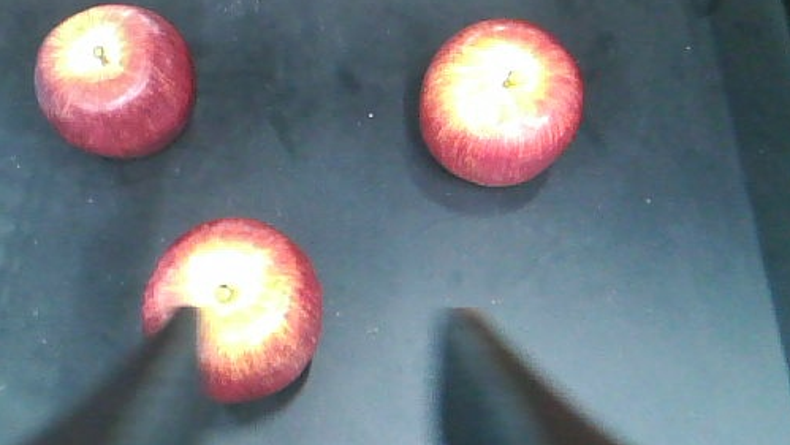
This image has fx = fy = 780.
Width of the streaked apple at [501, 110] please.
Approx. 0.081 m
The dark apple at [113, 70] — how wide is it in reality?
Approx. 0.076 m
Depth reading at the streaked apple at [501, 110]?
Approx. 0.367 m
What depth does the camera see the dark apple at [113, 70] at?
Approx. 0.380 m
